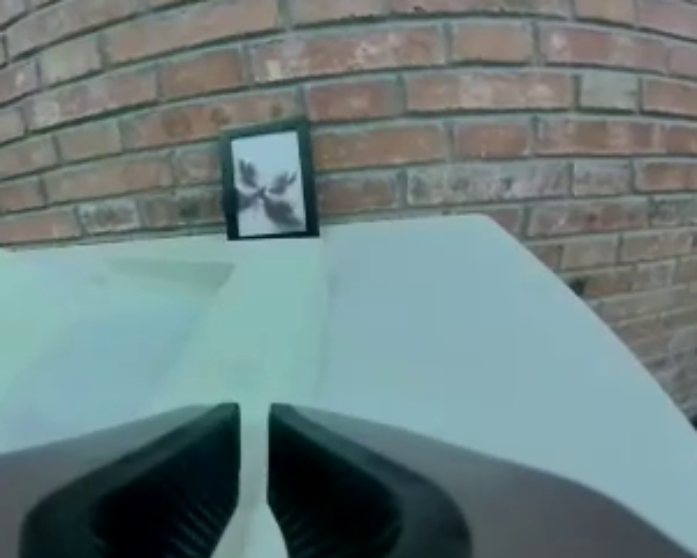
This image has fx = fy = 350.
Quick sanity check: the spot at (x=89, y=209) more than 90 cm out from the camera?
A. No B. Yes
A
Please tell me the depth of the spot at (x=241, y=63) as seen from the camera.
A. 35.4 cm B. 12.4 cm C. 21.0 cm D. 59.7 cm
A
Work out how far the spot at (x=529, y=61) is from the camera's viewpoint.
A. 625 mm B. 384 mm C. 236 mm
B
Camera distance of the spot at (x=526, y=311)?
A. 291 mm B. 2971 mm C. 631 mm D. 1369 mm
A
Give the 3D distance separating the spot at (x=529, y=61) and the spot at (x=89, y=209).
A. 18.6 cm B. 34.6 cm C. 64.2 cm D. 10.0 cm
C
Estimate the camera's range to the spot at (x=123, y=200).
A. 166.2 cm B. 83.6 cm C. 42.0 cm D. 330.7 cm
C
